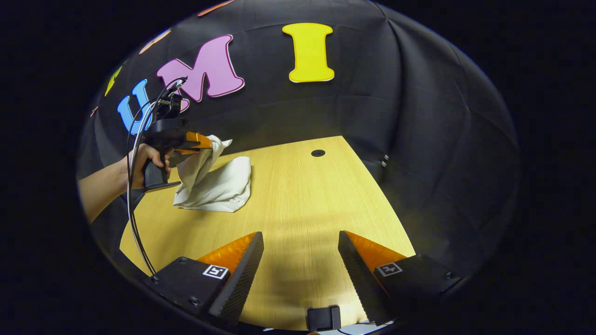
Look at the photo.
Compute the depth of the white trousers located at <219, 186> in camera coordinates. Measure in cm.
44.1 cm
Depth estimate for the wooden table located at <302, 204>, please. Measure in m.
0.395 m
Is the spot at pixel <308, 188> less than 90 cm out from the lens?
Yes
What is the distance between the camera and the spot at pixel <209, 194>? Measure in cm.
42.4 cm
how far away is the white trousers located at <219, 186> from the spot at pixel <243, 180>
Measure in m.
0.091 m
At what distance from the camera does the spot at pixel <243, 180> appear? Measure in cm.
45.0 cm
